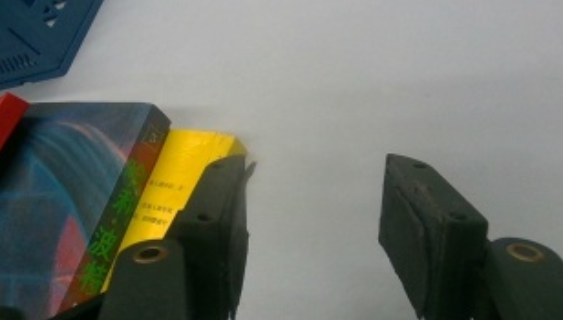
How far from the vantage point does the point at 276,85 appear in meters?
0.21

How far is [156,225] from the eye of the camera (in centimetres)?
17.0

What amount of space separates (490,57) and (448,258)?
13.3 cm

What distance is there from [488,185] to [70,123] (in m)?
0.19

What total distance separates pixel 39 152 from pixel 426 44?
19.6 centimetres

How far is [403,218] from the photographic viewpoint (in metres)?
0.09

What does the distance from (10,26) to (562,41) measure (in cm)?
31.6

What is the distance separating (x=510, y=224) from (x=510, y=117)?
1.74 inches

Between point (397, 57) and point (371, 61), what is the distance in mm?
12

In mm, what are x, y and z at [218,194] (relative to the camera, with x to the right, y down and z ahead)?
(-13, 7, 84)

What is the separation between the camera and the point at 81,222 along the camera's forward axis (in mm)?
163

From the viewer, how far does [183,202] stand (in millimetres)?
171

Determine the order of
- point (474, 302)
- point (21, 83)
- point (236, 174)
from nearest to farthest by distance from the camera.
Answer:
1. point (474, 302)
2. point (236, 174)
3. point (21, 83)

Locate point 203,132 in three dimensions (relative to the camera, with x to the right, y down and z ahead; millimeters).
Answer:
(-37, -13, 188)

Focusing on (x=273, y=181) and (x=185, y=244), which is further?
(x=273, y=181)

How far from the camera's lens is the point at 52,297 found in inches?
5.87

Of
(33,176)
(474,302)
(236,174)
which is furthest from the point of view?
(33,176)

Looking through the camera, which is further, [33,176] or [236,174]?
[33,176]

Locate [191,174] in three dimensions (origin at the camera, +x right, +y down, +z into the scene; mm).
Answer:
(-40, 7, 178)

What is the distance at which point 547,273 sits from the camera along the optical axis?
6.3 cm

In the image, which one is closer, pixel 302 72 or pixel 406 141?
pixel 406 141

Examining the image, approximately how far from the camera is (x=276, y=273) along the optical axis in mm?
157

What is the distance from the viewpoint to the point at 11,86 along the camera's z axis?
31.8 cm
